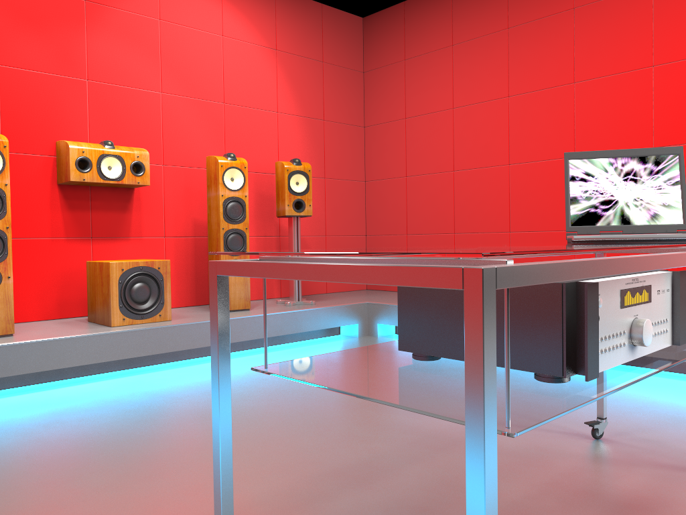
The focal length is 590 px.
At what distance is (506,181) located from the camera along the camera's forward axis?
174 inches

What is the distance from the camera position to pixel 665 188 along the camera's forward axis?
178cm

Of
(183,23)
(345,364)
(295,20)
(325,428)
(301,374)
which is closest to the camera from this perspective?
(301,374)

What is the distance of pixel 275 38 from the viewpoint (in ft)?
15.7

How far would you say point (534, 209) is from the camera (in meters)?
4.27

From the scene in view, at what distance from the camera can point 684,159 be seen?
3.55 m

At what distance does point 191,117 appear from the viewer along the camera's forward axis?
4270 millimetres

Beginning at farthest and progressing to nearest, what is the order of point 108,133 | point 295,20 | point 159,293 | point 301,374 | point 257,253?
1. point 295,20
2. point 108,133
3. point 159,293
4. point 301,374
5. point 257,253

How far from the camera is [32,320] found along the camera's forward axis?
3560mm

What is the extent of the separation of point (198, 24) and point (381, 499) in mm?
3747

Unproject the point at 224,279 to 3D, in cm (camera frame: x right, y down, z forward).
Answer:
(-20, 4, 101)

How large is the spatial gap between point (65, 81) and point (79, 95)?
0.11 m

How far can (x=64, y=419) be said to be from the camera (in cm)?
241

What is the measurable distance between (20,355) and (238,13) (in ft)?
9.80

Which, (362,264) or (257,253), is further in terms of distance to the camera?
(257,253)

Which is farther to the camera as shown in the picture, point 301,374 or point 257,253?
point 301,374

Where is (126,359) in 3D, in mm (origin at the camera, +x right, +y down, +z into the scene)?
(-1224, 573, 3355)

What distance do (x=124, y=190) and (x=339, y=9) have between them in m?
2.61

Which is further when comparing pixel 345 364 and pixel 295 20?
pixel 295 20

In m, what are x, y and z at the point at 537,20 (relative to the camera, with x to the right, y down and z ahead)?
(1.38, -1.68, 4.20)

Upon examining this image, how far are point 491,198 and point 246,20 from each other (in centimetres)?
233

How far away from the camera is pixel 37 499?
5.43 ft

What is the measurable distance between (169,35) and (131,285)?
1.88m
